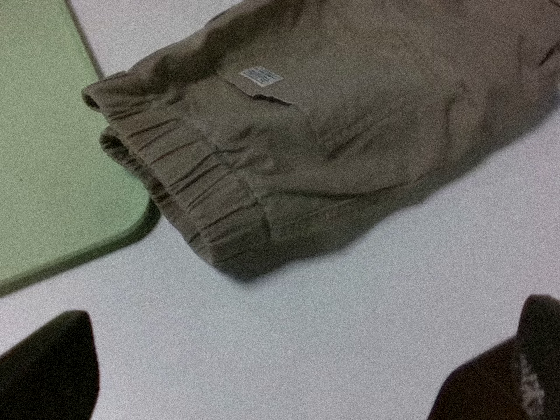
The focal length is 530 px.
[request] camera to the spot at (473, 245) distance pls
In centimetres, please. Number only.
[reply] 39.5
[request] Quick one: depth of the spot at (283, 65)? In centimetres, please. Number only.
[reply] 45.6
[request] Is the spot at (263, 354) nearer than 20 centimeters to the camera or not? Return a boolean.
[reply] false
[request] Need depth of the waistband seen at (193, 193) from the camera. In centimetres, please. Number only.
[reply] 34.1
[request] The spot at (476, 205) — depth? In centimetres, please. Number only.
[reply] 41.3
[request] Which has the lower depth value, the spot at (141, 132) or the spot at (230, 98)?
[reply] spot at (141, 132)
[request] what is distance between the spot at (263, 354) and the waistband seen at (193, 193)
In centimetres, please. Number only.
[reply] 11.5
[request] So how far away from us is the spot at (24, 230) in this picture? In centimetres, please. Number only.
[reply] 39.2
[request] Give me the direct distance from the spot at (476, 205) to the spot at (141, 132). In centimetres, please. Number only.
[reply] 25.5
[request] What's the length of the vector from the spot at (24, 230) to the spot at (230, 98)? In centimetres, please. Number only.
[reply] 18.3
